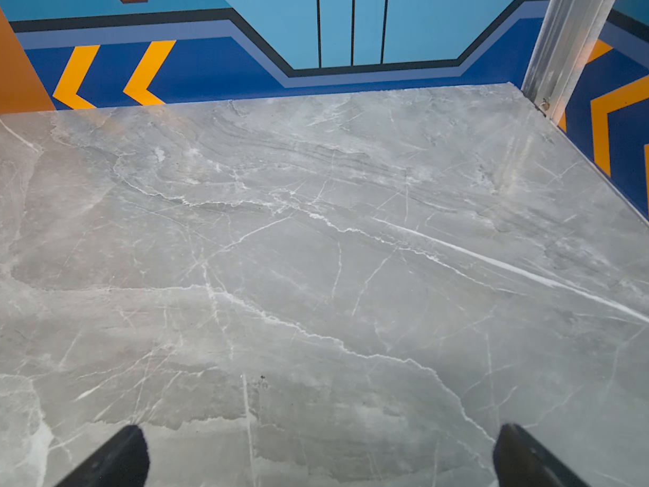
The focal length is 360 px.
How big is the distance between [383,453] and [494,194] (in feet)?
0.667

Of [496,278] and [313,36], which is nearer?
[496,278]

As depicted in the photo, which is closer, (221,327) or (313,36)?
(221,327)

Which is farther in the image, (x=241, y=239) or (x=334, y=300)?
(x=241, y=239)

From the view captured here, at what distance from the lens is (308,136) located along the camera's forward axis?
346 mm

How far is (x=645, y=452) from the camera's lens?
165mm

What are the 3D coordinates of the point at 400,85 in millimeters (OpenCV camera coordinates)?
(93, -183, 437)

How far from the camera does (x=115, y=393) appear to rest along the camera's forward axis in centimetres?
18.7

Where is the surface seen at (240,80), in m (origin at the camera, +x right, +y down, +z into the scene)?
(-0.100, -0.181, 0.419)

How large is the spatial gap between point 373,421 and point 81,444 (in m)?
0.141

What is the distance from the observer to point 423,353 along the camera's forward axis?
0.198 meters

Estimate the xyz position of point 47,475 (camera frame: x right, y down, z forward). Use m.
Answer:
(-0.127, 0.100, 0.163)

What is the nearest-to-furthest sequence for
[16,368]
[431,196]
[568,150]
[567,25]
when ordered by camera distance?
[16,368]
[431,196]
[568,150]
[567,25]

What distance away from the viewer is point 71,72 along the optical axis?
399 mm

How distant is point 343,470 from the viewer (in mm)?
162

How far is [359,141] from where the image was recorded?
33.8 centimetres

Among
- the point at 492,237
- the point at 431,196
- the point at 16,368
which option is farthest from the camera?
the point at 431,196

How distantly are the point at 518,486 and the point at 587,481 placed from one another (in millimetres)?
110

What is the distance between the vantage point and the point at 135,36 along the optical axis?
0.380m

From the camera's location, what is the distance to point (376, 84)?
43.6 centimetres

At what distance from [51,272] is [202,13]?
0.931 feet

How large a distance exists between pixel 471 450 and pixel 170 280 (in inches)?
7.66

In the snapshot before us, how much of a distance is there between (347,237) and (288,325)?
0.253ft
